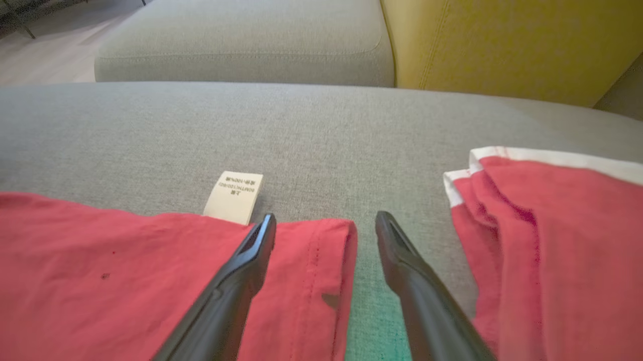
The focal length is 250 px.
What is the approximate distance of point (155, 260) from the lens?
120 millimetres

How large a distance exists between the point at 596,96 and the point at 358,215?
0.47 meters

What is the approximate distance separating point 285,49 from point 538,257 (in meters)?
0.43

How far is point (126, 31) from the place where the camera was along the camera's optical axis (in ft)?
1.42

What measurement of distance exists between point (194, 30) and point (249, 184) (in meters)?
0.43

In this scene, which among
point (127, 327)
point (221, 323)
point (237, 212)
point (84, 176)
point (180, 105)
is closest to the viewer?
point (221, 323)

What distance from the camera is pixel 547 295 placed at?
0.246 feet

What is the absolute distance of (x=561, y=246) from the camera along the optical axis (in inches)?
3.33

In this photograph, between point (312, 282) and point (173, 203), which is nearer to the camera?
point (312, 282)

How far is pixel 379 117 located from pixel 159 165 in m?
0.18

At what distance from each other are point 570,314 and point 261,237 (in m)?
0.10

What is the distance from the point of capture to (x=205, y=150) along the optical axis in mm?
183

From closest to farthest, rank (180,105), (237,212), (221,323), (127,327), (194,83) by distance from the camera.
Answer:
1. (221,323)
2. (127,327)
3. (237,212)
4. (180,105)
5. (194,83)

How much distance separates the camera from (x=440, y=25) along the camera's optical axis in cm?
31.6

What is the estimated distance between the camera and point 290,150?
18.2 cm

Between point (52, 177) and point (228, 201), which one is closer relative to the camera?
point (228, 201)

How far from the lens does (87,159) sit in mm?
180

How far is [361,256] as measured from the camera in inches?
5.13

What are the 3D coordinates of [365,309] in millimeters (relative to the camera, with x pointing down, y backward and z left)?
(51, -115, -20)

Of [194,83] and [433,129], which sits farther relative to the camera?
[194,83]

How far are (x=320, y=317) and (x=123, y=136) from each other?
0.21m

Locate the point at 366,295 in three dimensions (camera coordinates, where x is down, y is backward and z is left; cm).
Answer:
(4.6, -11.9, -2.2)

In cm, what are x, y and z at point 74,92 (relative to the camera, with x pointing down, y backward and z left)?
(-12.1, -26.4, 27.7)
